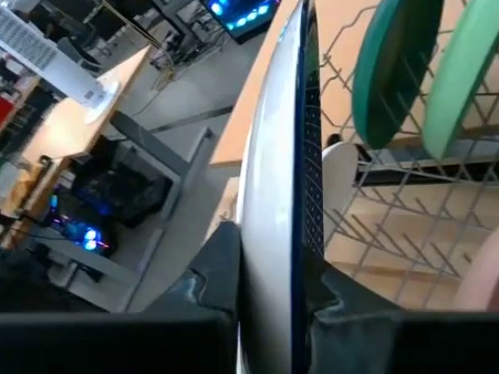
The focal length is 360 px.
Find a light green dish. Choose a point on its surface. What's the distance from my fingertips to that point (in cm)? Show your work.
Where the fingertips would meet: pixel (251, 234), depth ≈ 10.9 cm
Light green dish: pixel (486, 18), depth ≈ 31.7 cm
Forward = object depth - fingertip depth = 31.7 - 10.9 = 20.8 cm
Right of the fingertips ≈ 23.0 cm
Down from the fingertips ≈ -15.7 cm
Straight-line distance = √(forward² + right² + down²) = √(20.8² + 23.0² + (-15.7)²) = 34.8 cm
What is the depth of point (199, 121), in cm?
277.9
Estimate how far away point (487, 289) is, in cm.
23.3
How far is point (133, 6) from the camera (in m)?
3.44
